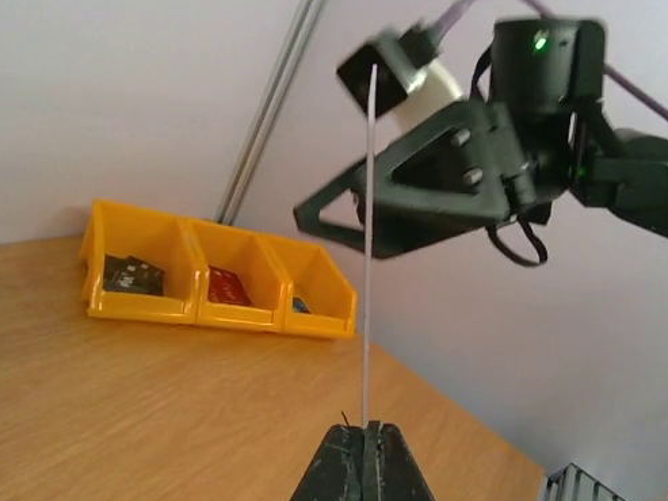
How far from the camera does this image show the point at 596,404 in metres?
0.750

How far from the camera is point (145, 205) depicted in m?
0.838

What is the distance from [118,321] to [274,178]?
41.6cm

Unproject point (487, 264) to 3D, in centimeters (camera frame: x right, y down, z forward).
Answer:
(23.3, 2.2, 79.7)

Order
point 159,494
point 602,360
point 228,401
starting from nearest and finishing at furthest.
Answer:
point 159,494, point 228,401, point 602,360

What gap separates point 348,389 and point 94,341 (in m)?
0.321

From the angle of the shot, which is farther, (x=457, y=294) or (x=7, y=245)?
(x=457, y=294)

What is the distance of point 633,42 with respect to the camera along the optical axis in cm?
66.3

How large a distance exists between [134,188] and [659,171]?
0.693 metres

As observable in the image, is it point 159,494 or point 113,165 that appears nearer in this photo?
point 159,494

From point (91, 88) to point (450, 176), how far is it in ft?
1.769

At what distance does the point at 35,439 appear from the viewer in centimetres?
46.0

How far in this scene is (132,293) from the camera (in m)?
0.670

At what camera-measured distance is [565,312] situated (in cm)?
75.1

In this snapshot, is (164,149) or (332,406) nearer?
(332,406)

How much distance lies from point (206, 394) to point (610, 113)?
2.004 ft

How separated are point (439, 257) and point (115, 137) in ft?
1.630

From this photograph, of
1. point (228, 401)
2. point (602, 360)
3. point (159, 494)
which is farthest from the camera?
point (602, 360)

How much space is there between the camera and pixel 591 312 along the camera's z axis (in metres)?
0.734

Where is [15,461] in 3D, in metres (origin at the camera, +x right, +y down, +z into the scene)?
(-0.259, 0.172, 0.436)

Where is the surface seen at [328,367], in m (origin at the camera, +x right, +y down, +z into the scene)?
(-0.007, 0.164, 0.737)

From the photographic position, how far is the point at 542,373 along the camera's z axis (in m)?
0.780

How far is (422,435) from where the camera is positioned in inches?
27.35
